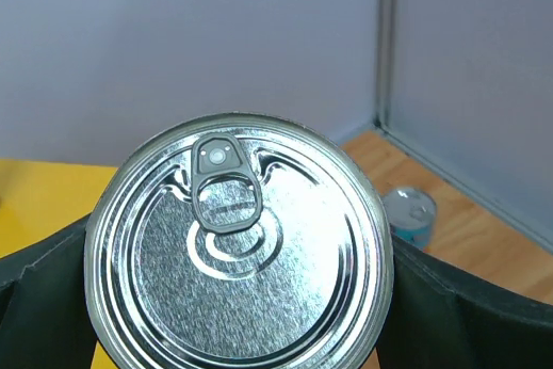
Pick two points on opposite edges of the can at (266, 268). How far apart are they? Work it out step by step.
True span: about 8.0 cm
Opposite edges: (85, 268), (392, 268)
Apparent span = 392 - 85 = 307 px
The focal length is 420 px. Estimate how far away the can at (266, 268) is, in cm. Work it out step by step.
Distance = focal length * true span / apparent span = 420 * 8.0 / 307 = 10.9 cm
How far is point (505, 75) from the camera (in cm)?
65.8
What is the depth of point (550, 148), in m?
0.647
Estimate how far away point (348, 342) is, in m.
0.101
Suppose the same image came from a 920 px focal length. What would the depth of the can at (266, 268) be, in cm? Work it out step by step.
Distance = focal length * true span / apparent span = 920 * 8.0 / 307 = 24.0 cm
